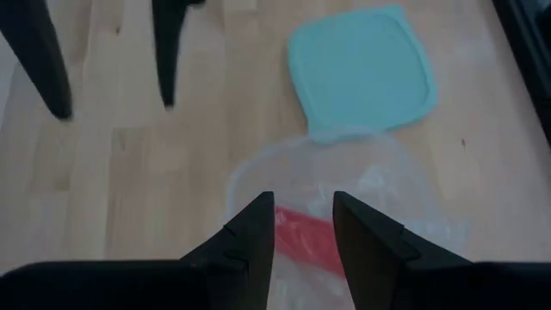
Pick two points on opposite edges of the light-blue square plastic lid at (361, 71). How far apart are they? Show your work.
Physical size ~ 16.5 cm
Opposite edges: (296, 92), (424, 52)
Apparent size = sqrt((424 - 296)**2 + (92 - 52)**2) = 134 px
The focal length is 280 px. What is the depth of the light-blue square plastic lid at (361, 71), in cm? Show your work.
Distance from the camera = focal length * physical size / apparent size = 280 * 16.5 / 134 = 34.5 cm
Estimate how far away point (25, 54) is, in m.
0.104
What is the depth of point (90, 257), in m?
0.278
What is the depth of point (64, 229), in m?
0.286
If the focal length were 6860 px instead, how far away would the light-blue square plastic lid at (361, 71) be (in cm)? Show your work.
Distance from the camera = focal length * physical size / apparent size = 6860 * 16.5 / 134 = 844.7 cm
